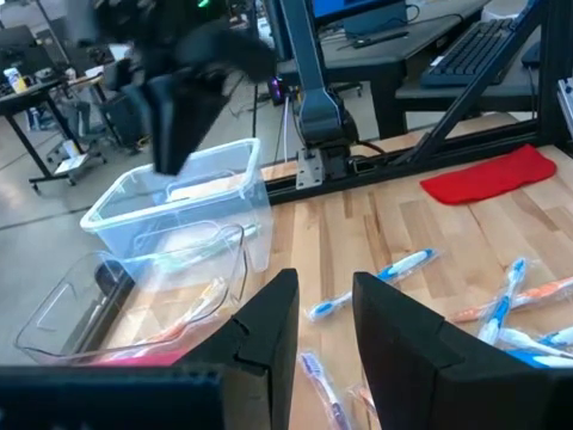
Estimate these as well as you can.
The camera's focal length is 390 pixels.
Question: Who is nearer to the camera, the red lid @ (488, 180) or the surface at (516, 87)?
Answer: The red lid @ (488, 180) is closer.

